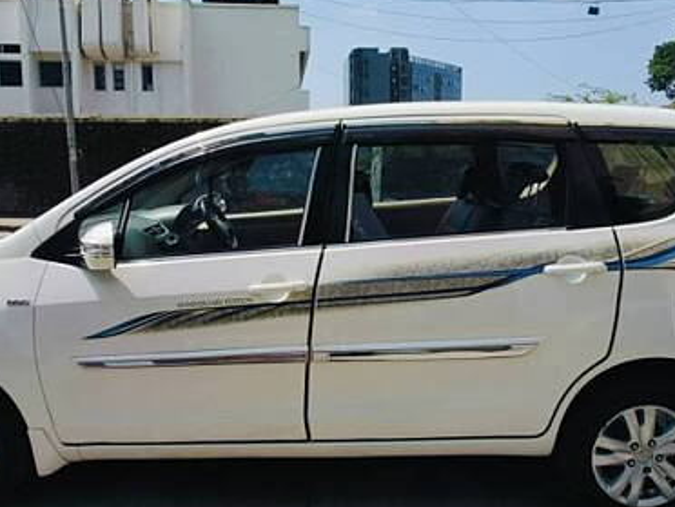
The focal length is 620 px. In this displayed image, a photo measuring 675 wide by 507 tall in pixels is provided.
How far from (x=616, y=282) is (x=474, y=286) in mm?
629

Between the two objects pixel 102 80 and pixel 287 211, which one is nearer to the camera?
pixel 287 211

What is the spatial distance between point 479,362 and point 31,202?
18.2m

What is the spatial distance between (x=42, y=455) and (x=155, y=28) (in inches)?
1037

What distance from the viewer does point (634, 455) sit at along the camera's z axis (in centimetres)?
290

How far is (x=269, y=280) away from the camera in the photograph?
2.73 meters

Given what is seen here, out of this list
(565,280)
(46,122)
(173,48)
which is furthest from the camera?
(173,48)

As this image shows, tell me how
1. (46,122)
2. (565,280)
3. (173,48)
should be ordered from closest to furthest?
(565,280)
(46,122)
(173,48)

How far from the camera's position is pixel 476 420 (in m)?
2.86

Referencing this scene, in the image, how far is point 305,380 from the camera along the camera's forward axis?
2786 millimetres

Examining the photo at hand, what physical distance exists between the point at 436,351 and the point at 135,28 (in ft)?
87.2

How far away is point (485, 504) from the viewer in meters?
3.13

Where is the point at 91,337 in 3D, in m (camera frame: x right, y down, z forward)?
(-1.08, 0.36, 2.76)

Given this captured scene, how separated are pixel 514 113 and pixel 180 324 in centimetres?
182

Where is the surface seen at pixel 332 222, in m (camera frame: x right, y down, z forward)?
(-0.02, -0.14, 2.81)

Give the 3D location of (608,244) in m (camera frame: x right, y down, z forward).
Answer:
(1.20, -0.04, 2.78)

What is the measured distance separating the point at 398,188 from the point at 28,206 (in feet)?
58.5

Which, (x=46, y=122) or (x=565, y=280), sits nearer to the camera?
(x=565, y=280)

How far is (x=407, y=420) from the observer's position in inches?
112

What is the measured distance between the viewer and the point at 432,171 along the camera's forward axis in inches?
122

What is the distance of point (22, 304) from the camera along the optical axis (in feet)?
9.07

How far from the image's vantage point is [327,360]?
2.76m

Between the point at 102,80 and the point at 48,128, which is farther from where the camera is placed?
the point at 102,80
